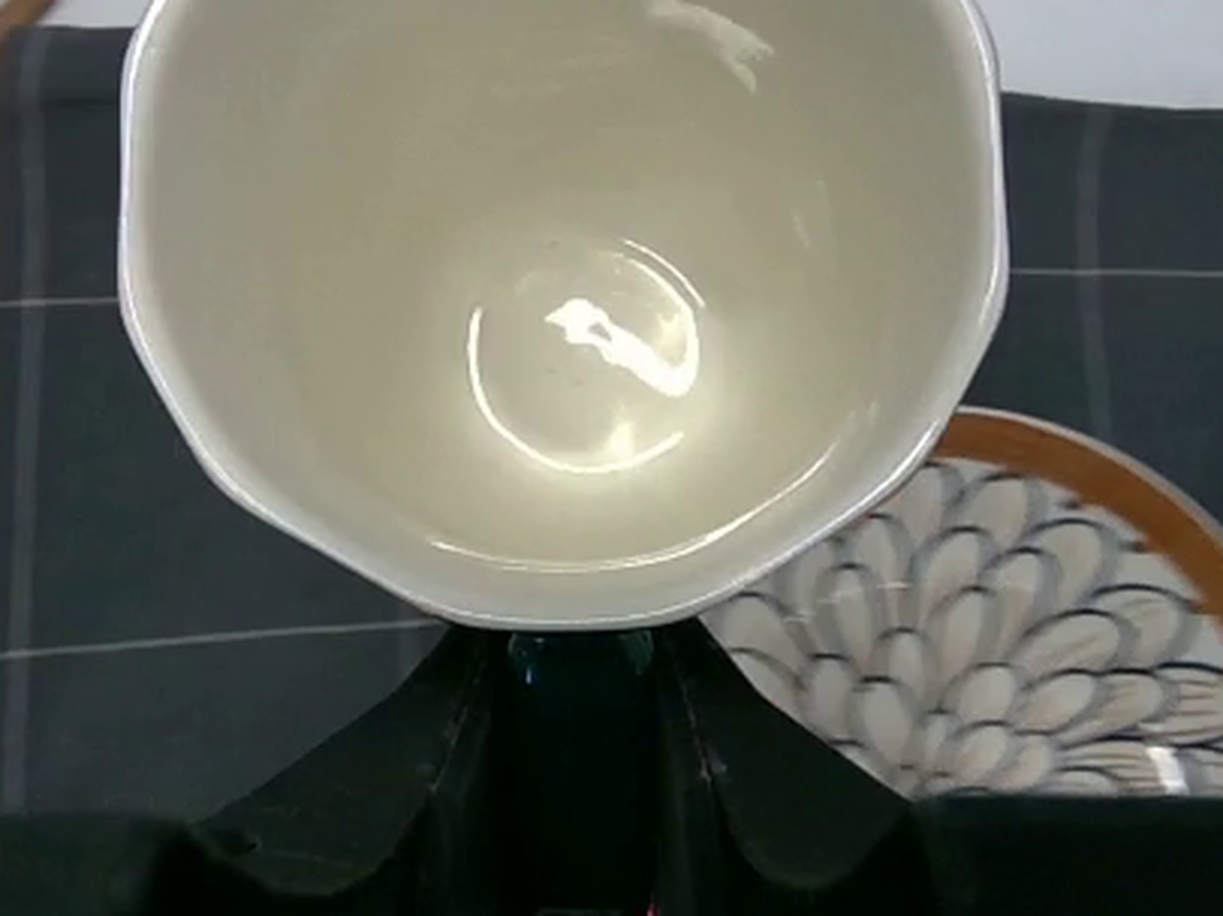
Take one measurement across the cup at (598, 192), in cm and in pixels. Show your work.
True span ≈ 7.8 cm
Endpoints: (125, 192), (1001, 192)
Apparent span = 1001 - 125 = 876 px
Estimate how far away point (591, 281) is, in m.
0.129
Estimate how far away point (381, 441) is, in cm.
11.7
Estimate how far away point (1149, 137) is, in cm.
34.9
